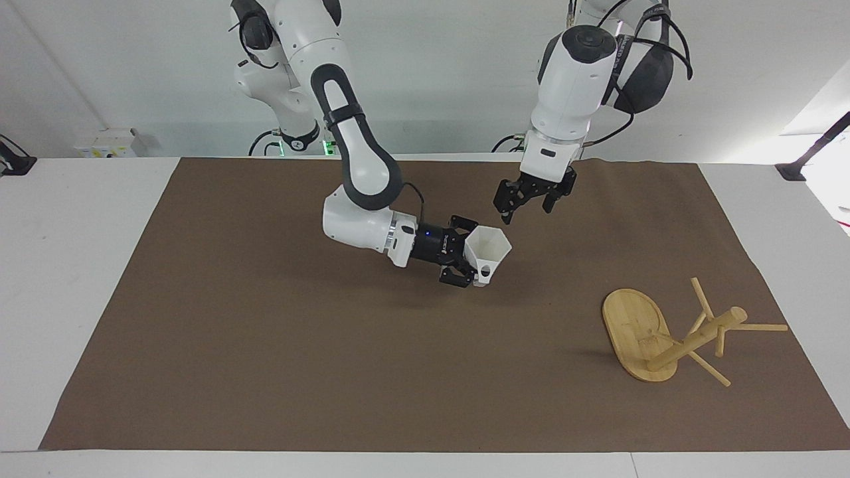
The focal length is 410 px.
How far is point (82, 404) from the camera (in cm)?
80.8
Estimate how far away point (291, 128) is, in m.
1.235
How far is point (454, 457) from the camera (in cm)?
77.5
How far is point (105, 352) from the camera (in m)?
0.878
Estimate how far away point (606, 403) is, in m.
0.838
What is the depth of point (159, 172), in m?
1.193
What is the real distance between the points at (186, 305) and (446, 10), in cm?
129.4
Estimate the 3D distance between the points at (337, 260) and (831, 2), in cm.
203.3
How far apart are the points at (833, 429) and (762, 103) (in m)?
1.623
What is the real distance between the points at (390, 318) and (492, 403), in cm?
28.6
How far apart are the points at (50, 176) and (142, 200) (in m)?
0.307
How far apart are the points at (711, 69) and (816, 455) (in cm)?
154.4
